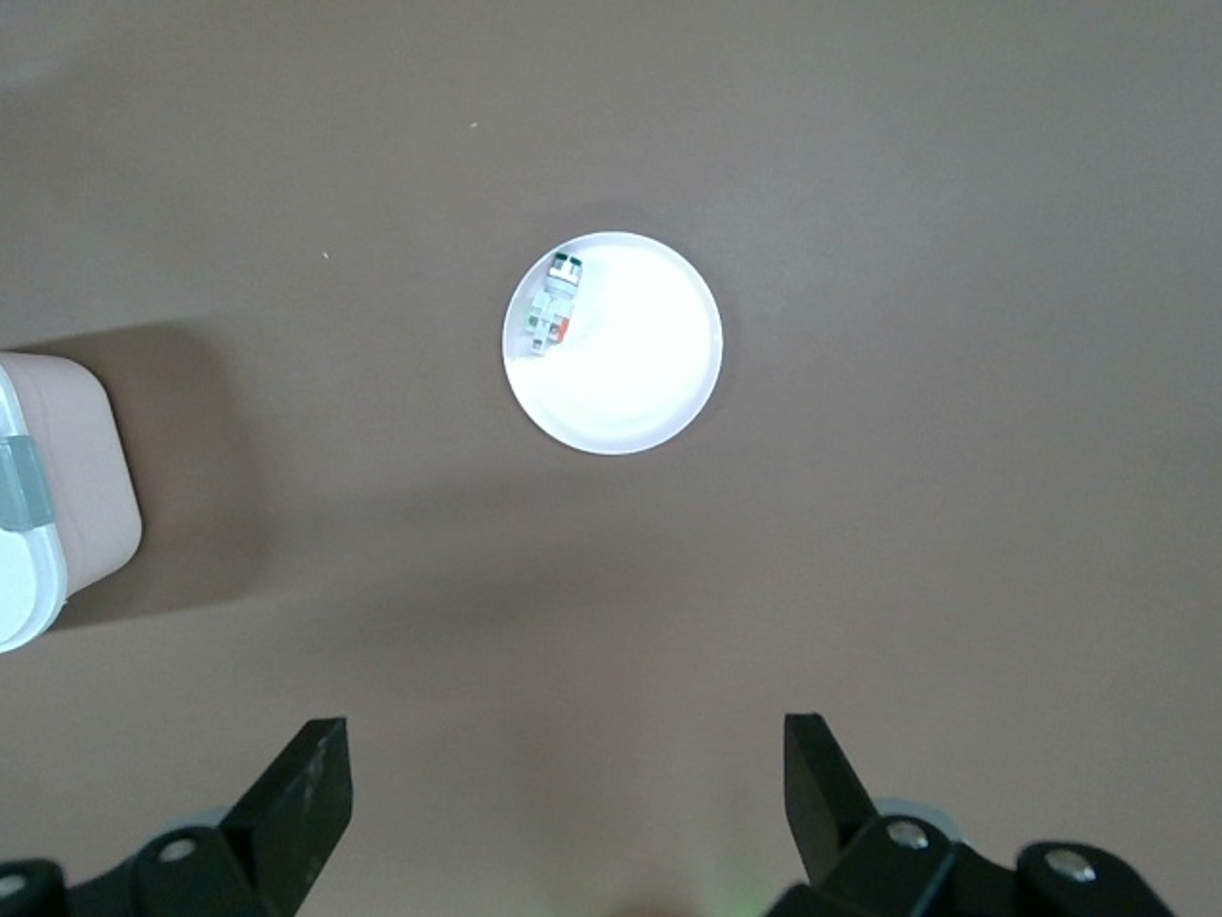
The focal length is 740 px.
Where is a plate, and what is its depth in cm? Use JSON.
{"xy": [631, 377], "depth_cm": 63.2}
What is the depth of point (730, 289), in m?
0.624
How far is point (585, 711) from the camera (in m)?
0.685
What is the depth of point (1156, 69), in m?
0.588
